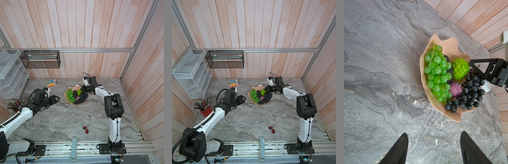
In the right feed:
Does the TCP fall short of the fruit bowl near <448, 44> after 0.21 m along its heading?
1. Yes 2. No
1. Yes
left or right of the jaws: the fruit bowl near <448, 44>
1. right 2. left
1. right
